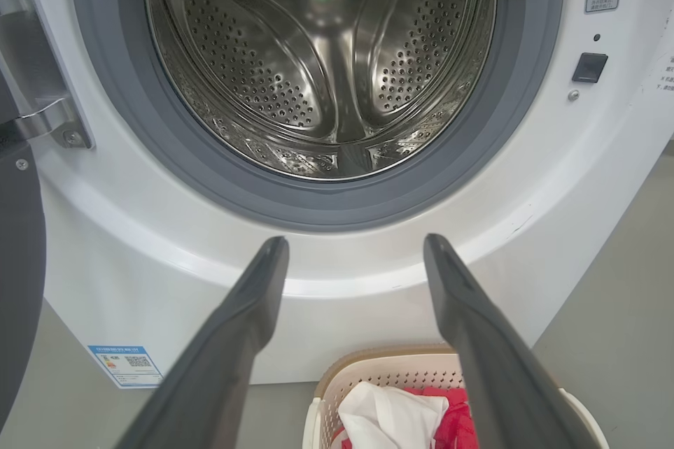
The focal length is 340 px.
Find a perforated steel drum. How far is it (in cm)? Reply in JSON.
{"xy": [371, 86], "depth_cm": 61.1}
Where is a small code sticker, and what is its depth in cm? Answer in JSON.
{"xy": [126, 360], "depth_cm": 45.2}
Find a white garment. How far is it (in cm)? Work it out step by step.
Pixel: (390, 418)
Endpoints: (338, 411), (436, 429)
Size in pixels = √((436 − 338)² + (429 − 411)²) = 100 px
Actual size ≈ 11.0 cm
Distance = focal length × actual size ÷ size in pixels = 340 × 11.0 ÷ 100 = 37.4 cm
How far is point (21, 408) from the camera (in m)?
0.47
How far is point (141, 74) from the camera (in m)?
0.26
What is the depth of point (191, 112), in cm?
32.7
